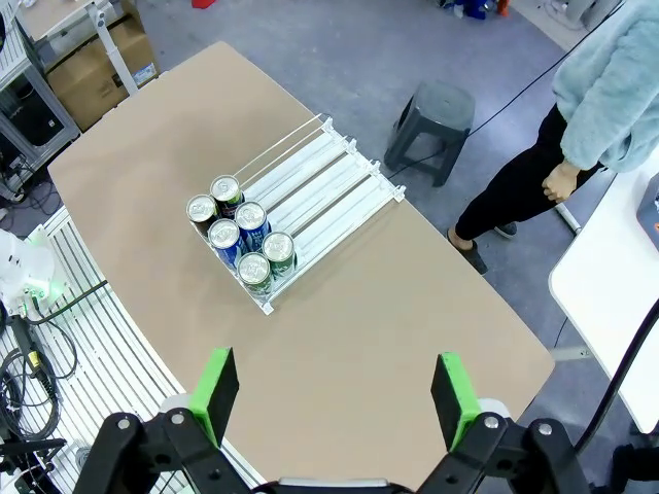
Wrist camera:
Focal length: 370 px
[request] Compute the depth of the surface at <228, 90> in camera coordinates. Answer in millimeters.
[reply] It's about 839 millimeters away.
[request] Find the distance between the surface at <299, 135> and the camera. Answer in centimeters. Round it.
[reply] The depth is 81 centimeters.
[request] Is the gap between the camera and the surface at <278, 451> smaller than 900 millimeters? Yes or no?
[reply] yes
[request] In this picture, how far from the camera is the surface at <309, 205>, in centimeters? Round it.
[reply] Approximately 76 centimeters.
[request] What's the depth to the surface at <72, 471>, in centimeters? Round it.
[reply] Roughly 66 centimeters from the viewpoint.
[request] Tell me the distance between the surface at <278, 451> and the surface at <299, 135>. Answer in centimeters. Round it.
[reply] Roughly 66 centimeters in a straight line.
